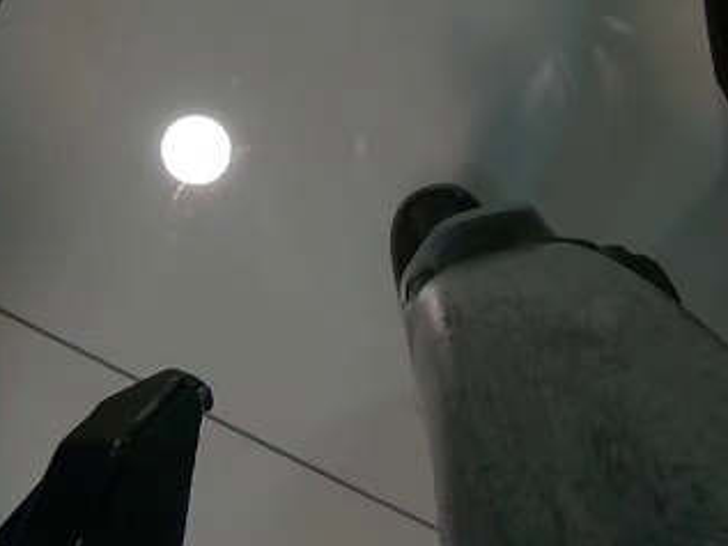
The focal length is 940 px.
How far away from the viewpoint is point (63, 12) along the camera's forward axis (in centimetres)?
61.2

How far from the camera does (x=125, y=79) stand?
0.62 meters

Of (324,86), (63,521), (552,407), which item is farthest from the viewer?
(324,86)

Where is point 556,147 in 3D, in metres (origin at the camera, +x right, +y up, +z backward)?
(0.130, 0.085, -0.626)

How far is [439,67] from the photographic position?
0.61m

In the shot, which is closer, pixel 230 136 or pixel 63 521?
pixel 63 521

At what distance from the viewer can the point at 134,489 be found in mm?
89

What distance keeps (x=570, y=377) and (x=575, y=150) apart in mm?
490

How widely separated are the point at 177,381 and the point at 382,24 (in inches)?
20.93

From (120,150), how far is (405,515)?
33.1cm

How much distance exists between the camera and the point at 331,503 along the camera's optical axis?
0.68 m

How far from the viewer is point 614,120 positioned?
0.62 m

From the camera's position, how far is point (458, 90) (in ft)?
2.03

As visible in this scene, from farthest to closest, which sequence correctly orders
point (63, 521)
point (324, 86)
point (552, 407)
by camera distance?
point (324, 86), point (552, 407), point (63, 521)

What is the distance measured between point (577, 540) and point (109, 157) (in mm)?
561

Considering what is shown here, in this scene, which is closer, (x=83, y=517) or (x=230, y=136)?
(x=83, y=517)

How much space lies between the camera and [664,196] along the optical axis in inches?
24.91

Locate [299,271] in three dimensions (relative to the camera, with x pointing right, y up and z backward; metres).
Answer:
(-0.044, 0.001, -0.649)

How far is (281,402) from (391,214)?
0.16m

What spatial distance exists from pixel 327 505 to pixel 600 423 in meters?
0.56

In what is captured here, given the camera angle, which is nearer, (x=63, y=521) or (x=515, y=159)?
(x=63, y=521)

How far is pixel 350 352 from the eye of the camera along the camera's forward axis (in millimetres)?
662

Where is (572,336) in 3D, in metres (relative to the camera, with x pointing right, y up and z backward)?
(0.039, -0.012, -0.175)
